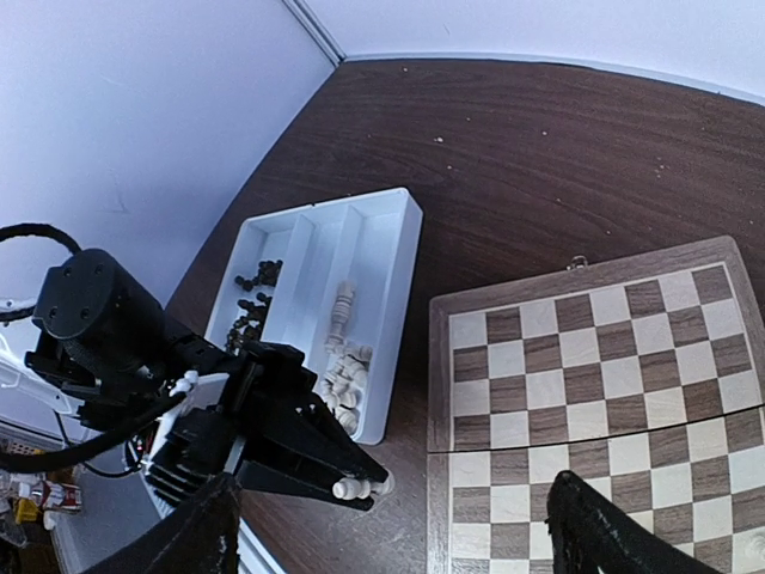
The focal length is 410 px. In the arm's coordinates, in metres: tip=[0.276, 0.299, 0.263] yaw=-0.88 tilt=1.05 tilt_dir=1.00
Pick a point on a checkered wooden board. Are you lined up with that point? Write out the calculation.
Checkered wooden board: at (647, 353)
Where the gripper would land, going straight down: (538, 495)
Error right in the picture ≈ 0.101 m
Error up in the picture ≈ 0.089 m
Picture right, in the arm's axes = (cos(yaw), sin(yaw)) = (cos(-0.88), sin(-0.88)) = (0.637, -0.771)
Picture up, in the arm's axes = (-sin(yaw), cos(yaw)) = (0.771, 0.637)
Move = error right * picture right + error up * picture up = 0.101 * (0.637, -0.771) + 0.089 * (0.771, 0.637) = (0.133, -0.021) m
New position = tip + move = (0.276, 0.299) + (0.133, -0.021) = (0.409, 0.278) m
Length of the move = sqrt(0.133^2 + (-0.021)^2) = 0.135 m
Lined up (within 0.02 m)? 0.135 >= 0.02, so no
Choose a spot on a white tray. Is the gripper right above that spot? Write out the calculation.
White tray: at (360, 239)
Where the gripper would land, going straight down: (538, 495)
Error right in the picture ≈ -0.164 m
Error up in the picture ≈ 0.303 m
Picture right, in the arm's axes = (cos(yaw), sin(yaw)) = (cos(-0.88), sin(-0.88)) = (0.637, -0.771)
Picture up, in the arm's axes = (-sin(yaw), cos(yaw)) = (0.771, 0.637)
Move = error right * picture right + error up * picture up = -0.164 * (0.637, -0.771) + 0.303 * (0.771, 0.637) = (0.129, 0.319) m
New position = tip + move = (0.276, 0.299) + (0.129, 0.319) = (0.405, 0.618) m
Length of the move = sqrt(0.129^2 + 0.319^2) = 0.344 m
Lined up (within 0.02 m)? 0.344 >= 0.02, so no
